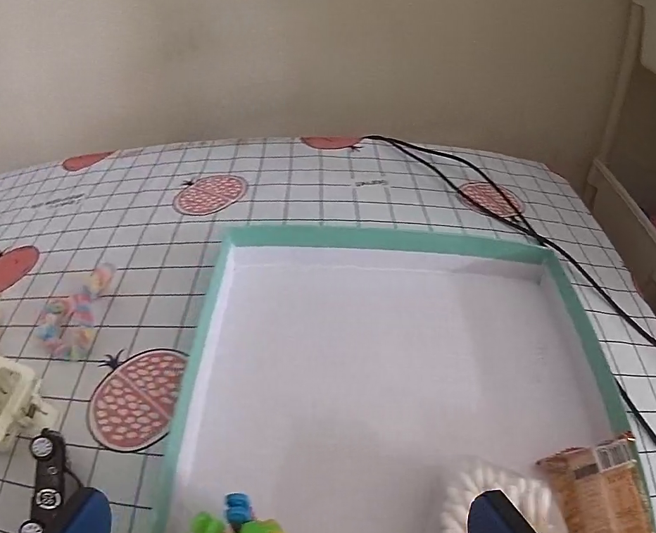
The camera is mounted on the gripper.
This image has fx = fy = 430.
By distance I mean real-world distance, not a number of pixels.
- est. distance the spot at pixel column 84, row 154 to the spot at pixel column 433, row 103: 18.0 inches.
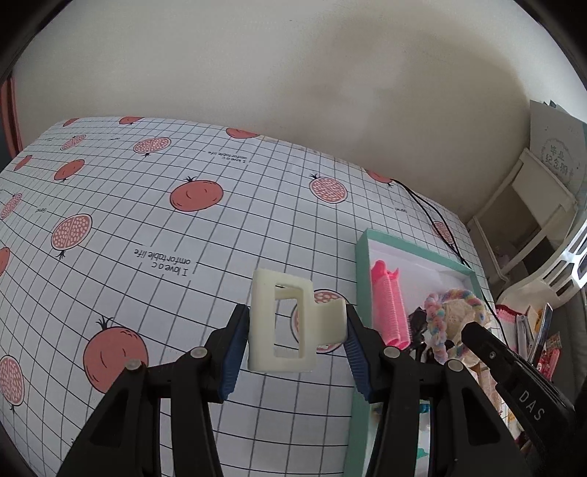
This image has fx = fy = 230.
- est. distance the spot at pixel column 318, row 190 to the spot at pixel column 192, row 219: 7.5 inches.
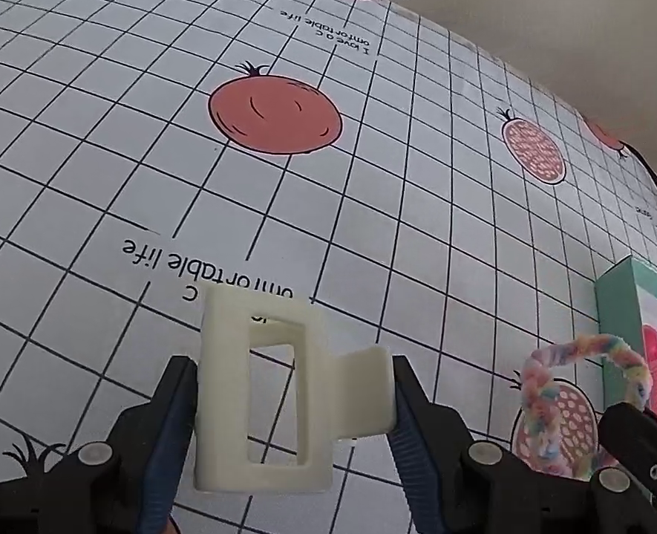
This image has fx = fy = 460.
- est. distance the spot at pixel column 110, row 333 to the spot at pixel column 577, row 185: 12.8 inches.
